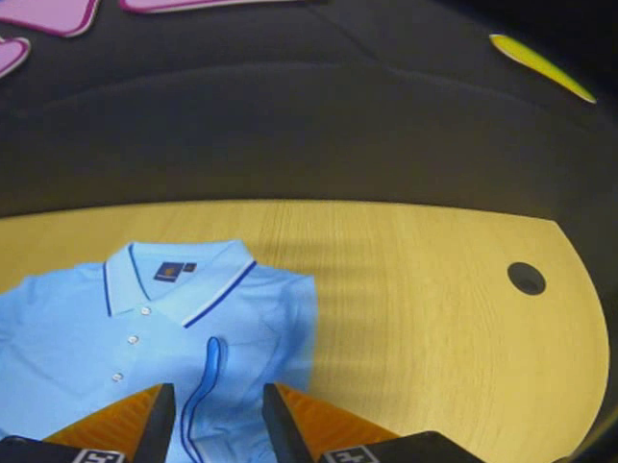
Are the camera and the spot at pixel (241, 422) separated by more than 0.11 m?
yep
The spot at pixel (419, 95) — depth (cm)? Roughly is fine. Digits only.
29
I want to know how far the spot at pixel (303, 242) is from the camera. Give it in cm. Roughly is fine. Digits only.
37
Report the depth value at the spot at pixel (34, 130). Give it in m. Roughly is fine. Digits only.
0.26
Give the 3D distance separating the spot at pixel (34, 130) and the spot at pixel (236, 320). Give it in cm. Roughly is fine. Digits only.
38
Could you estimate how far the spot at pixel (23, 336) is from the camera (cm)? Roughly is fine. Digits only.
22
